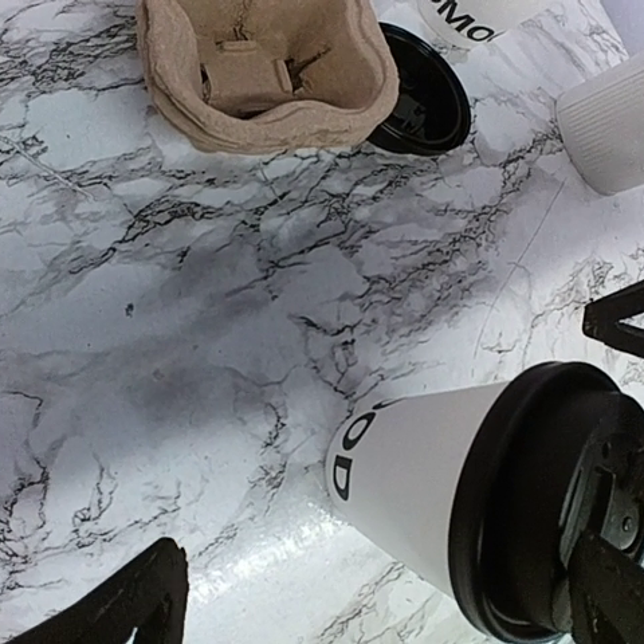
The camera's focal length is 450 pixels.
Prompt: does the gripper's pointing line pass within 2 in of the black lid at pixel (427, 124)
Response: no

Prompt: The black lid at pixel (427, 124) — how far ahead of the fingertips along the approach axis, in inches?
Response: 8.5

